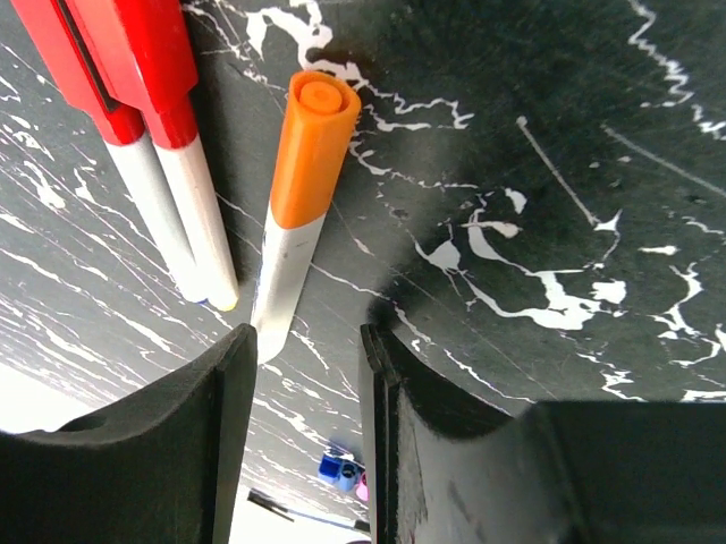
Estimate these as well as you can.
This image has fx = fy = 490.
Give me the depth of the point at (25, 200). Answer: About 15.8 cm.
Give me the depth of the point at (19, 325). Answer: About 31.7 cm.
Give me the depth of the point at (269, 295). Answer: About 13.1 cm.
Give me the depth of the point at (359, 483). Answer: About 31.8 cm.
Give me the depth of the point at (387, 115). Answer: About 8.5 cm.
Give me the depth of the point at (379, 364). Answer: About 10.8 cm.
